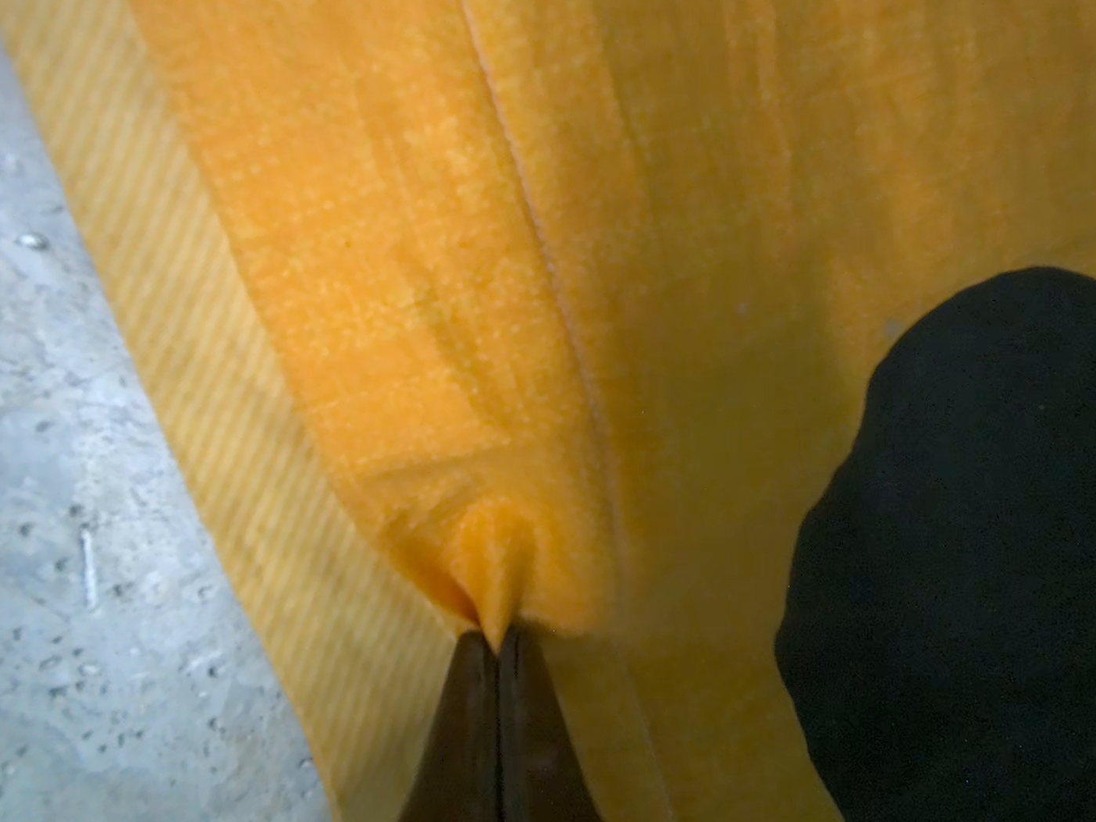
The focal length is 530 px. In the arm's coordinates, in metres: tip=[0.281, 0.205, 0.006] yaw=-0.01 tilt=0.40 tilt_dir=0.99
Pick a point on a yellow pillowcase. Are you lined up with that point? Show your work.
Yellow pillowcase: pixel (415, 226)
Spot straight below the gripper: (483, 666)
Error right in the picture ≈ -0.013 m
Error up in the picture ≈ 0.072 m
Picture right, in the arm's axes = (cos(yaw), sin(yaw)) = (cos(-0.01), sin(-0.01)) = (1.000, -0.010)
Picture up, in the arm's axes = (-sin(yaw), cos(yaw)) = (0.010, 1.000)
Move = error right · picture right + error up · picture up = -0.013 · (1.000, -0.010) + 0.072 · (0.010, 1.000) = (-0.012, 0.072) m
Goal = tip + move = (0.281, 0.205) + (-0.012, 0.072) = (0.269, 0.277) m
Distance to move = √((-0.012)² + 0.072²) = 0.073 m
Lined up (within 0.02 m)? 0.073 ≥ 0.02, so no
